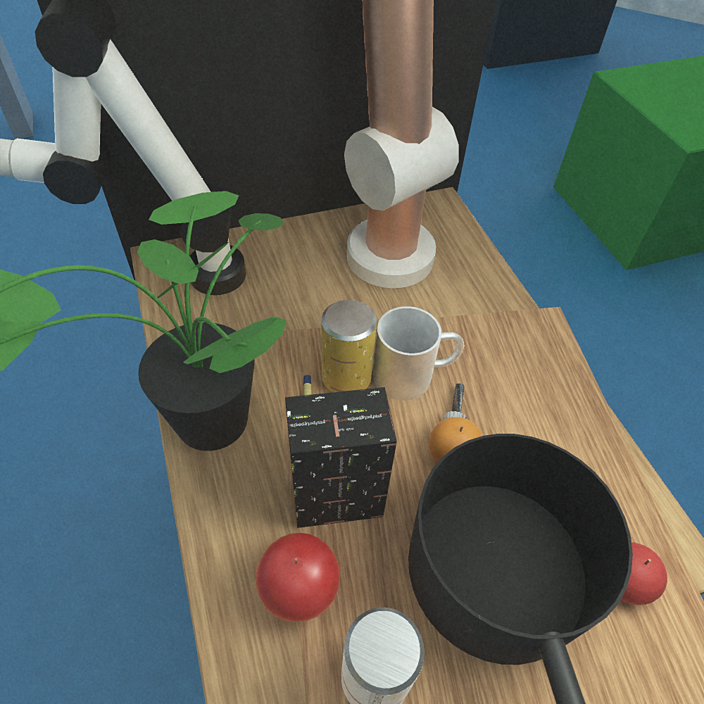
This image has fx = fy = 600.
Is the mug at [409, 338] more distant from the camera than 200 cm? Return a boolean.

false

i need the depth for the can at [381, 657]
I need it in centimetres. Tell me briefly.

The camera is 48.6 cm from the can at [381, 657].

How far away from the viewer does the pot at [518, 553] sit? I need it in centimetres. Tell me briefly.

That's 66.4 cm.

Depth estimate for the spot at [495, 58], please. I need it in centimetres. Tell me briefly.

It's roughly 267.8 cm from the lens.

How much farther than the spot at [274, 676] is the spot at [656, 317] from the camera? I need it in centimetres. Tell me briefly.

Just about 120.2 cm.

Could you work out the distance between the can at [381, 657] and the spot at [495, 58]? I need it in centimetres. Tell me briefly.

Straight line: 275.5 cm.

